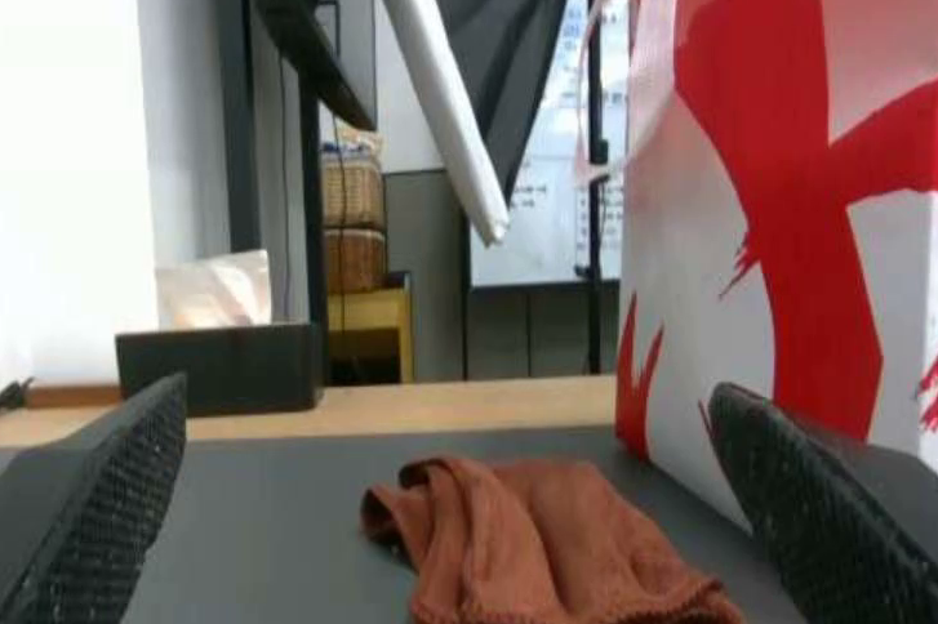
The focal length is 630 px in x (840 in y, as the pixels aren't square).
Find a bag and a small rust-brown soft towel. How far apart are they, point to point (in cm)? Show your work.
Bag: pixel (818, 174), depth ≈ 26.4 cm
Small rust-brown soft towel: pixel (547, 580), depth ≈ 25.5 cm
Offset in the image plane ≈ 17.2 cm
Depth offset = 26.4 − 25.5 = 0.9 cm
Total distance = √(offset in the image plane² + depth offset²) = √(17.2² + 0.9²) = 17.2 cm
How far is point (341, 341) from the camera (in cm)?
243.8
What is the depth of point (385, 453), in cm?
54.5
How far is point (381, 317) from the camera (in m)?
2.42
